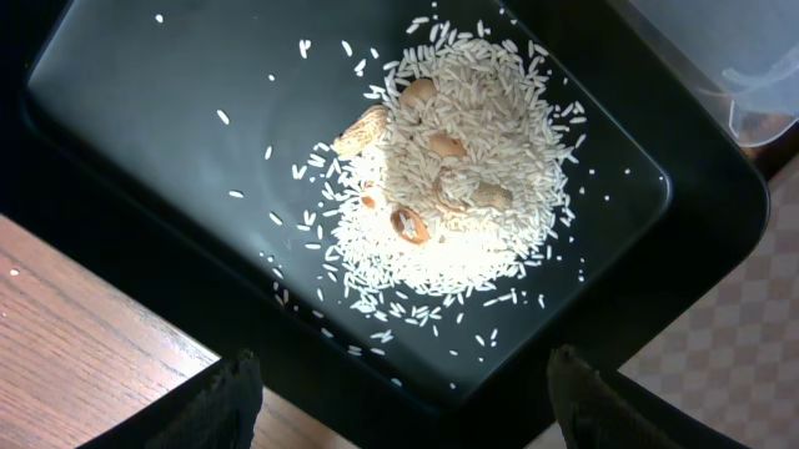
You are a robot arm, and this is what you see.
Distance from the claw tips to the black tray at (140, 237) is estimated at 14.0 centimetres.
